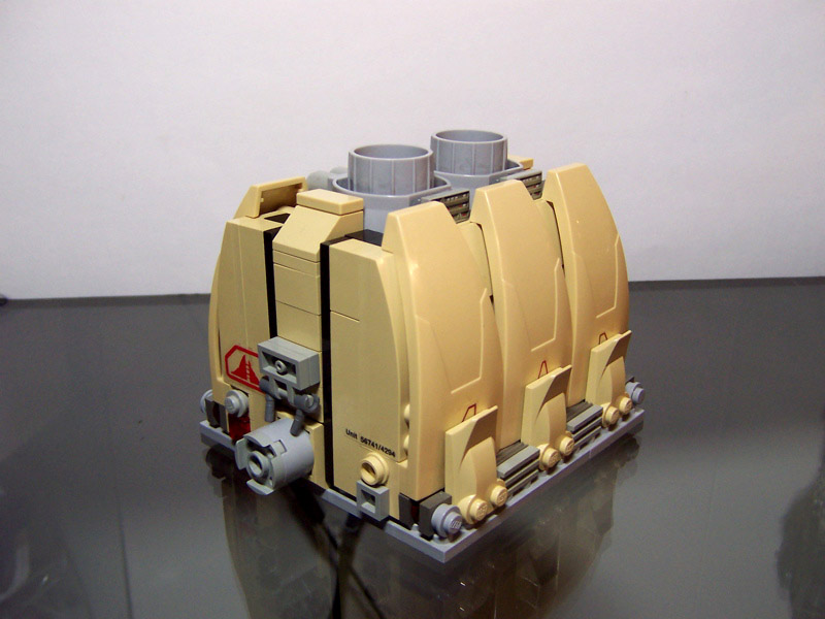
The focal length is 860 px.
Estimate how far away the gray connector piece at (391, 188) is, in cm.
22.5
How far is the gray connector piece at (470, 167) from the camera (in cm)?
24.7
